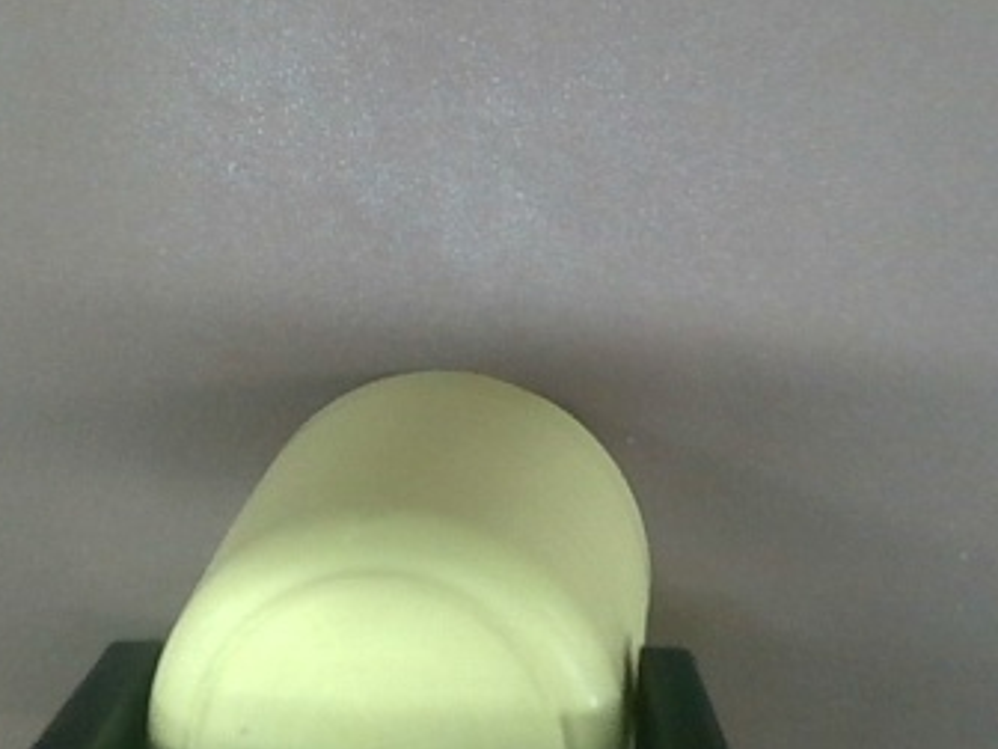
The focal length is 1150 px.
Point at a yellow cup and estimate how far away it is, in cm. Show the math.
Location: (390, 732)
Edges: (170, 641), (625, 711)
Size in pixels = sqrt((625 - 170)**2 + (711 - 641)**2) = 460 px
Real size ~ 5.4 cm
Distance from the camera = focal length * real size / size in pixels = 1150 * 5.4 / 460 = 13.5 cm
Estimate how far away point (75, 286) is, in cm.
21.5
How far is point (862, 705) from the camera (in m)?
0.208
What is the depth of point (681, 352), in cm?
20.9
